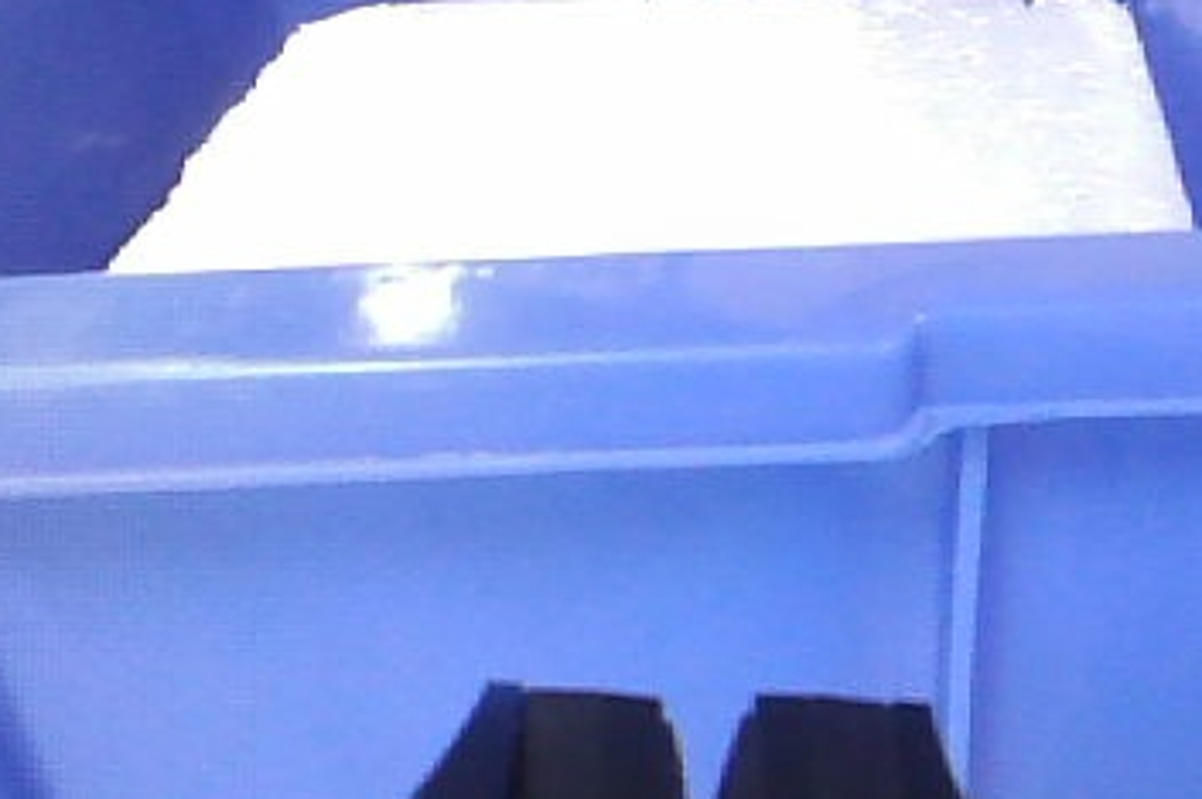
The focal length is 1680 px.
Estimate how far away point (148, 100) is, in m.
0.54
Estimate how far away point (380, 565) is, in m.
0.21
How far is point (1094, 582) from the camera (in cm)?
21.5
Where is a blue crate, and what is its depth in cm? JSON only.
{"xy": [630, 452], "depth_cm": 17.7}
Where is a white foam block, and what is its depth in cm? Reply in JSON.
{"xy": [664, 121], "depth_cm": 43.5}
